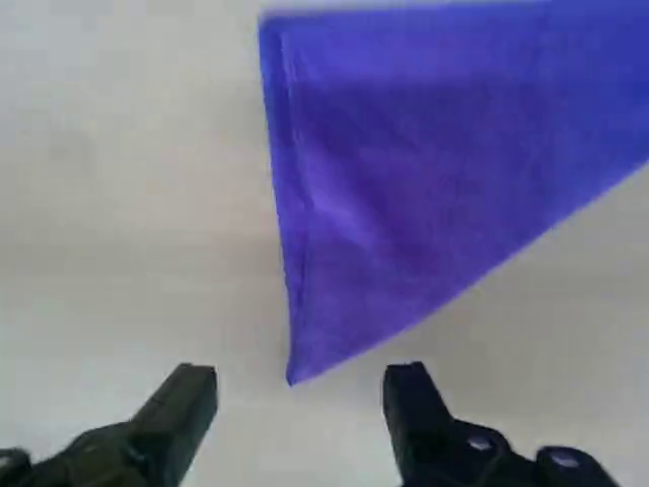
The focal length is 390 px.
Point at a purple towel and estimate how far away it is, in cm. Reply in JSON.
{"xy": [440, 134], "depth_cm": 22.6}
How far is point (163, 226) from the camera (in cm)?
28.9
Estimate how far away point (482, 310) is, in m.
0.277
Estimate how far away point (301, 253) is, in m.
0.280
